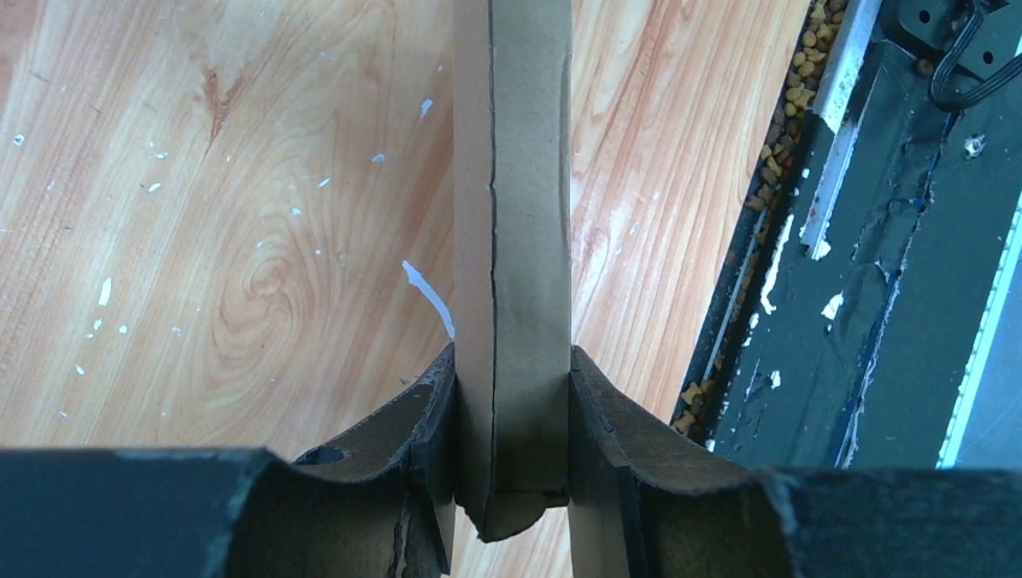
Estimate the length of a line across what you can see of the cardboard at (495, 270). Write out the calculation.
Physical span ≈ 2.6 cm
Edges: (456, 270), (569, 270)
Span in the image = 569 − 456 = 113 px
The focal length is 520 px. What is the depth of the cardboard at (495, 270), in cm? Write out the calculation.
Distance = focal length × physical span / span in the image = 520 × 2.6 / 113 = 12.0 cm
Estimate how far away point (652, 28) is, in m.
0.21
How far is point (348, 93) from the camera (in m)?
0.19
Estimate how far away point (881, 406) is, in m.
0.24
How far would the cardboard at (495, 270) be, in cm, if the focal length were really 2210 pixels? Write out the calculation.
Distance = focal length × physical span / span in the image = 2210 × 2.6 / 113 = 50.8 cm
